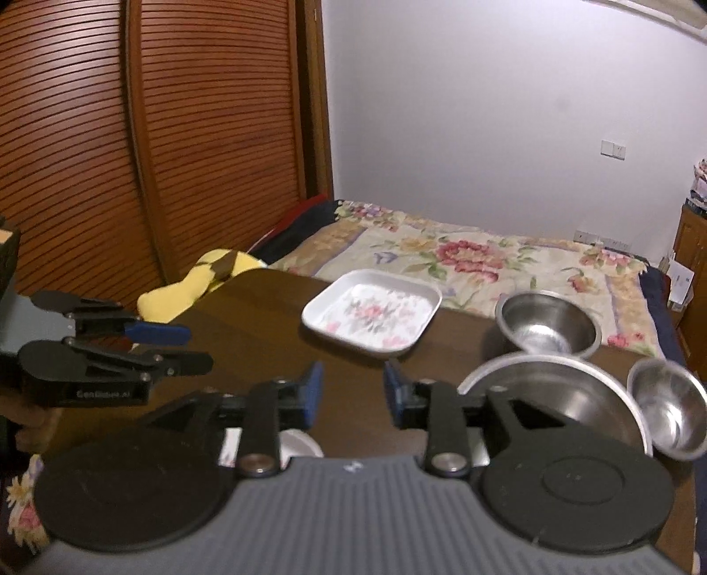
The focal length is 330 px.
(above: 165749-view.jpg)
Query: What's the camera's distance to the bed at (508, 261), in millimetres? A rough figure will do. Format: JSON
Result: {"value_mm": 1094}
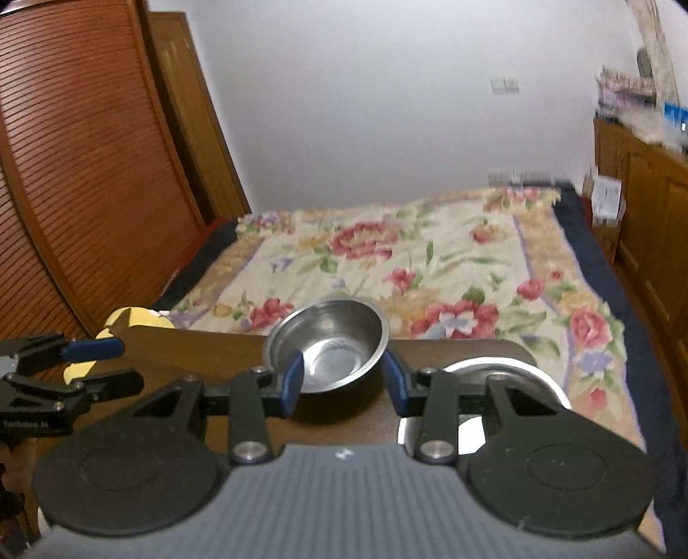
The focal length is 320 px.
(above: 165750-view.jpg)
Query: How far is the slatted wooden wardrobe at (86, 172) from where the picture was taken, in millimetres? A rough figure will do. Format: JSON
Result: {"value_mm": 762}
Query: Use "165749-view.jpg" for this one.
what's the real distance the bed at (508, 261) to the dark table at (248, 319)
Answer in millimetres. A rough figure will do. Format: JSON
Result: {"value_mm": 983}
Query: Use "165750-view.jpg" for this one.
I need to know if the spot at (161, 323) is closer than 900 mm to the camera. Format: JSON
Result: {"value": true}
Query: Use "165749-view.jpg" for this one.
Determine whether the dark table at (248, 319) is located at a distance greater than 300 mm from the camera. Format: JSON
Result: {"value": true}
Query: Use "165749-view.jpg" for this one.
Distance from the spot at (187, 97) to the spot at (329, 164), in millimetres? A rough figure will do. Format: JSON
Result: {"value_mm": 1623}
